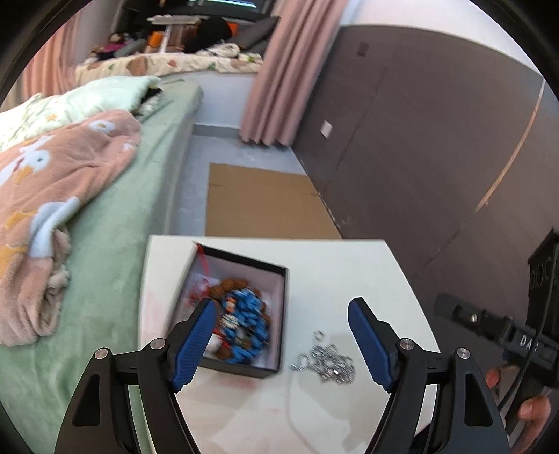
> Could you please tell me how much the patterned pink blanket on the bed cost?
I'm sorry, but the photo doesn't show what the blanket cost.
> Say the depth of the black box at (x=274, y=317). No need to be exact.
The black box at (x=274, y=317) sits about 222 millimetres away.
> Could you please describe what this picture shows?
The picture shows a bedroom seen from above a white table, where a dark open box of colourful beaded items sits beside a small clear, sparkly item, with a bed to the left and black gripper fingers in the foreground.
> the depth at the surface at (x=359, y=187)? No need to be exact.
About 971 millimetres.
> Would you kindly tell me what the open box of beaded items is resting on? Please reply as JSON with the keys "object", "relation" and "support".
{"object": "open box of beaded items", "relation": "on", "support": "white table"}
